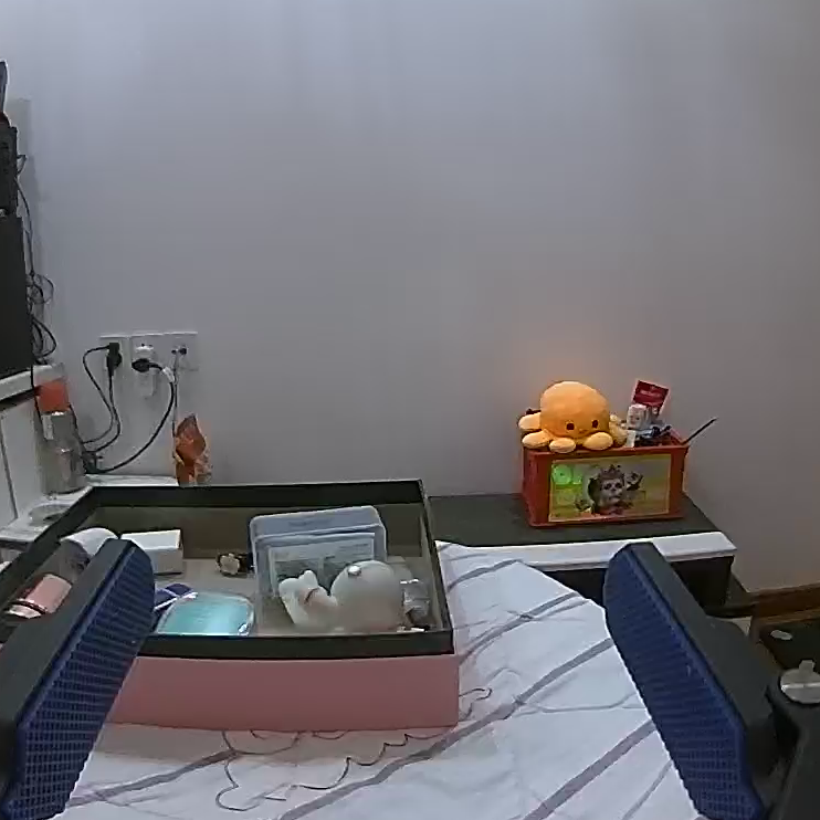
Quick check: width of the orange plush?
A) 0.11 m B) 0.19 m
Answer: B) 0.19 m
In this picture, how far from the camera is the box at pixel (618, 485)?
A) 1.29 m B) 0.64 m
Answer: A) 1.29 m
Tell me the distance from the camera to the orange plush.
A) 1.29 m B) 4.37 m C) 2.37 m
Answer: A) 1.29 m
